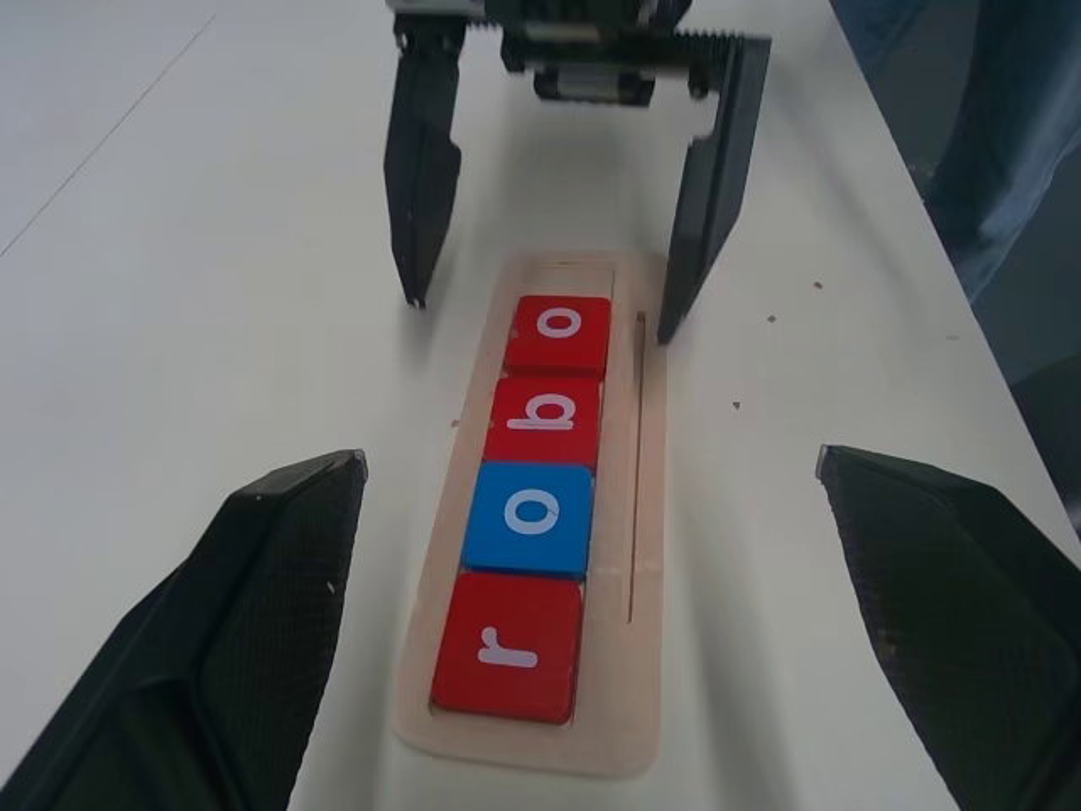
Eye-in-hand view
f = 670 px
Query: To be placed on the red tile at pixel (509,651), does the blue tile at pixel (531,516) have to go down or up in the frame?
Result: down
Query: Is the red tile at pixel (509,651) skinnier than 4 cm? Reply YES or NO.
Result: YES
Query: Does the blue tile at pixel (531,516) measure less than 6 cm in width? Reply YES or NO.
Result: YES
